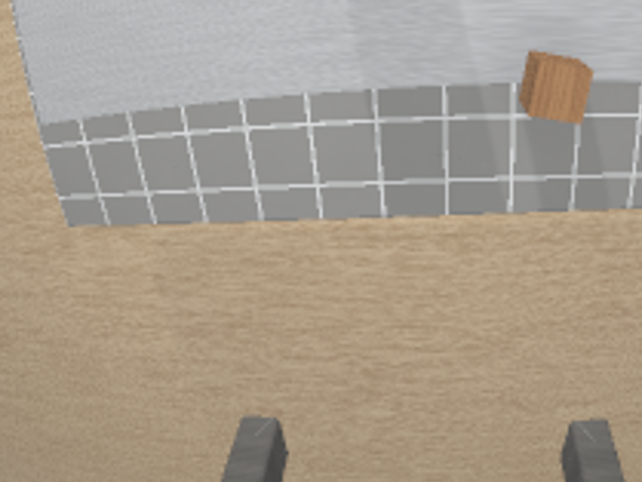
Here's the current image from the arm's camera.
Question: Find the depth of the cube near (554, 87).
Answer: 29.6 centimeters from the camera.

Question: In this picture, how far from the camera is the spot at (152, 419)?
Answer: Somewhere near 194.7 centimeters.

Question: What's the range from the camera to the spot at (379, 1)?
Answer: Depth: 32.1 centimeters.

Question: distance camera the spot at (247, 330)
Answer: 162.4 centimeters from the camera.

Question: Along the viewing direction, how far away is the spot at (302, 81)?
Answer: 35.7 centimeters.

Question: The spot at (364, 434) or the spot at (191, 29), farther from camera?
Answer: The farther one is the spot at (364, 434).

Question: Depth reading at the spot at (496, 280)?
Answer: 140.2 centimeters or so.

